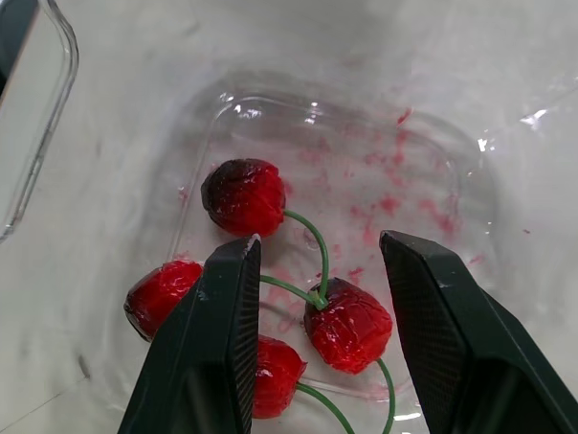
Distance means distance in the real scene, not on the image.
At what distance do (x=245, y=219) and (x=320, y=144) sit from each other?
0.142 feet

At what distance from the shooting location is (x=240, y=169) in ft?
0.409

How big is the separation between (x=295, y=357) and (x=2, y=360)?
0.102 m

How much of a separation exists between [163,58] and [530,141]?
5.86 inches

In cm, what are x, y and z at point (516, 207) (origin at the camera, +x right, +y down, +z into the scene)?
(8.8, -0.4, 14.4)

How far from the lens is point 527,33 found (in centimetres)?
15.2

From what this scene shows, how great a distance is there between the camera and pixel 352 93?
0.148 meters

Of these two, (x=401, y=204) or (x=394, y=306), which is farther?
(x=401, y=204)

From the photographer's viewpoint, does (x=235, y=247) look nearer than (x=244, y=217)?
Yes

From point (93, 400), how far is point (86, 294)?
0.120 ft

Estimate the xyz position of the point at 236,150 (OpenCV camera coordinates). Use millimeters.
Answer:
(-20, -25, 144)

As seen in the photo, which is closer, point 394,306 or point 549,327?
point 394,306

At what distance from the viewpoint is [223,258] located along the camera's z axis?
83 millimetres

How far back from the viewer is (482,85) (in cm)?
15.0

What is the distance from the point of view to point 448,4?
15.3 centimetres

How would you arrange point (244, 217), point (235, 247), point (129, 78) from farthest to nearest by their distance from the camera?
point (129, 78) > point (244, 217) > point (235, 247)

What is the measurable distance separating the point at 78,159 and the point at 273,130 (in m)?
0.074

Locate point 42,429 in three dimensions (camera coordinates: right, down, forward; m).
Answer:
(-0.084, 0.072, 0.127)

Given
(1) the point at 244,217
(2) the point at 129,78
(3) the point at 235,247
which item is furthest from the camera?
(2) the point at 129,78

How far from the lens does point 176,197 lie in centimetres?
14.0

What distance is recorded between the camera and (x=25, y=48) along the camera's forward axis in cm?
14.4

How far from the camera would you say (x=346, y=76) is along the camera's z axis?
14.8 cm

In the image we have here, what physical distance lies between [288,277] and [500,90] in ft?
0.372
